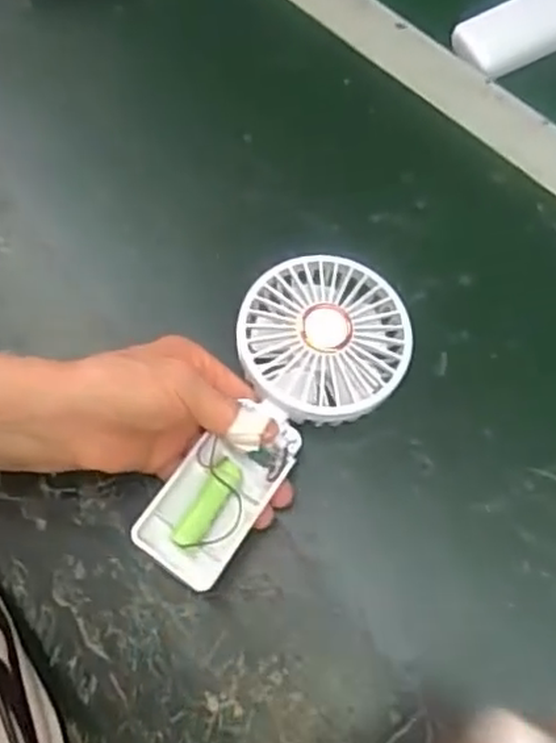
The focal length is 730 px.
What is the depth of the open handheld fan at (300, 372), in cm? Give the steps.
Opposite edges: (381, 276), (133, 543)
Actual size ≈ 18.5 cm
Size in the image = √((381 − 133)² + (543 − 276)²) = 364 px
Depth = focal length × actual size / size in the image = 730 × 18.5 / 364 = 37.1 cm
